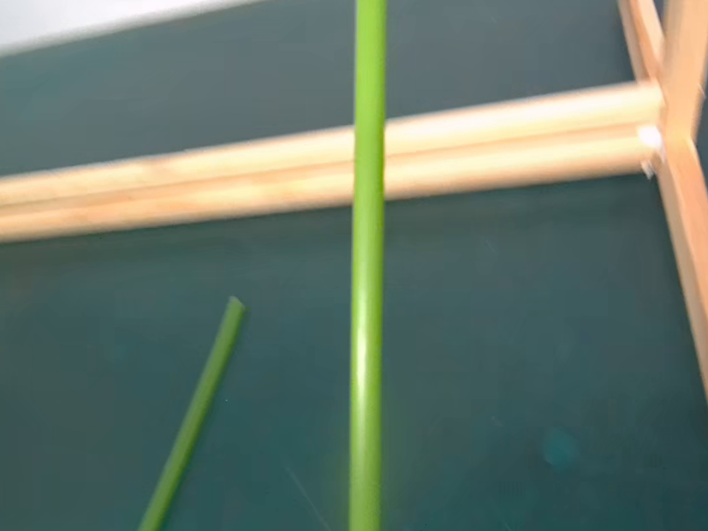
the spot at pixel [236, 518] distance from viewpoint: 24 centimeters.
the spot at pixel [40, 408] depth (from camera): 31 centimeters.
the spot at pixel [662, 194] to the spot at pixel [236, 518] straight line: 24 centimeters.
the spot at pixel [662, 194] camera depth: 28 centimeters.
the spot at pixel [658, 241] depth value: 27 centimeters.
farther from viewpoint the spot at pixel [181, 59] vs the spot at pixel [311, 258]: The spot at pixel [181, 59].
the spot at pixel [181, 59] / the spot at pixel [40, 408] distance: 31 centimeters.
